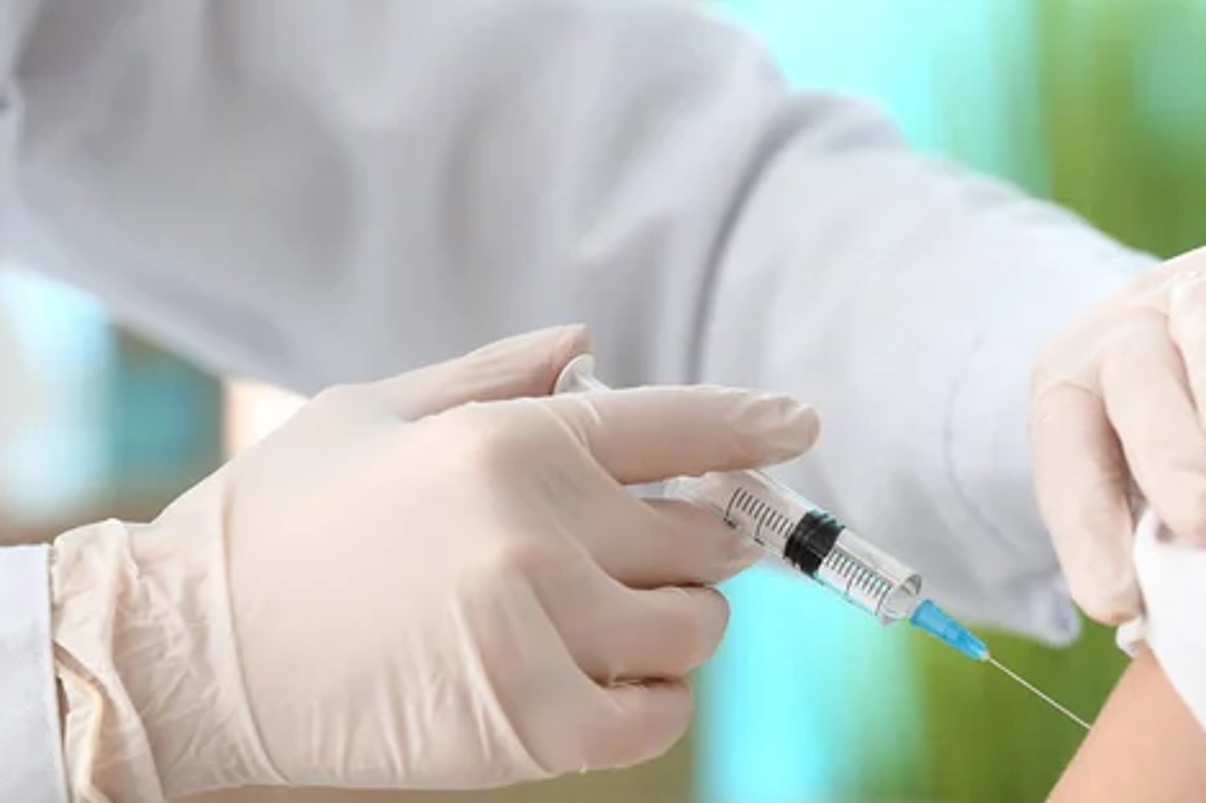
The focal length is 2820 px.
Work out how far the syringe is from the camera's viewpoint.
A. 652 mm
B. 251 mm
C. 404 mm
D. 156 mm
A
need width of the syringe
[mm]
15 mm
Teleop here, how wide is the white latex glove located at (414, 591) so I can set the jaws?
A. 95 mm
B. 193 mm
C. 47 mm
A
